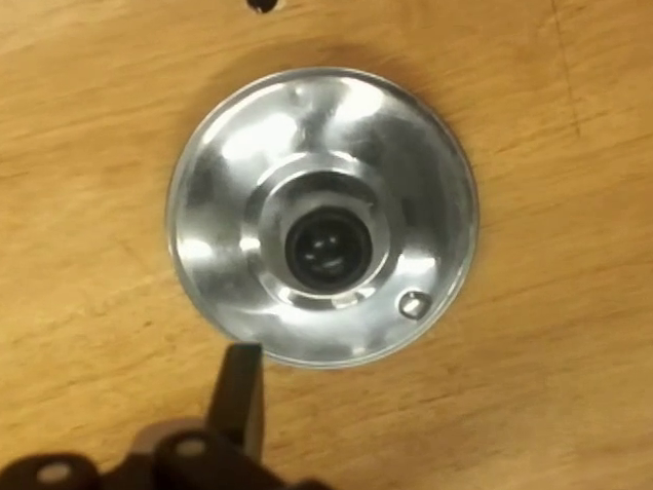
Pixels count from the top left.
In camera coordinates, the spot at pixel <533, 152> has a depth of 24 centimetres.
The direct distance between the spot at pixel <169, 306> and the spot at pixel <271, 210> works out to 5 centimetres.
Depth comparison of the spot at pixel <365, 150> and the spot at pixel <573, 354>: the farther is the spot at pixel <573, 354>.
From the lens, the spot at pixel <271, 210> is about 22 centimetres away.
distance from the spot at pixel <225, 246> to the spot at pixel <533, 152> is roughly 10 centimetres
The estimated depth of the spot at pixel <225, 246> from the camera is 23 centimetres.
